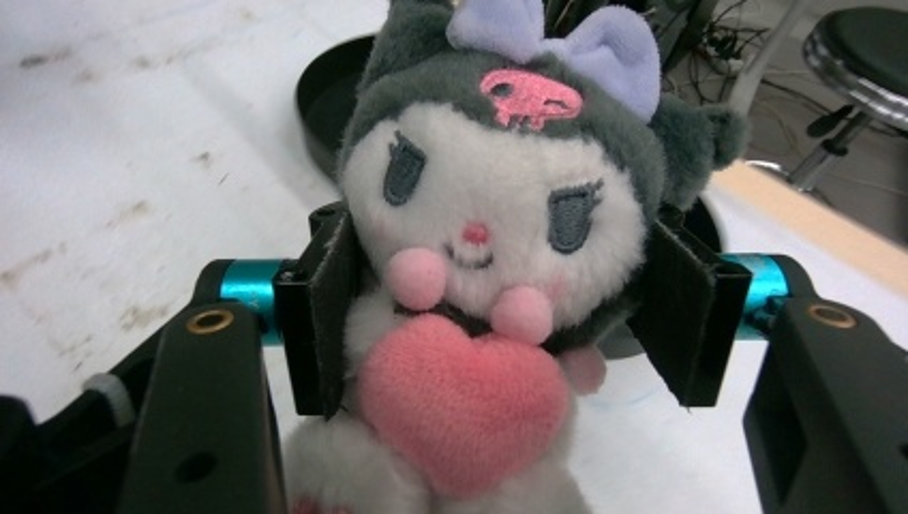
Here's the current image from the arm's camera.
Is the pink heart at (461, 395)'s width bigger than 0.8 inches? Yes or no?
yes
In this picture, how far from the camera is the pink heart at (461, 395)?
I'd say 3.1 inches.
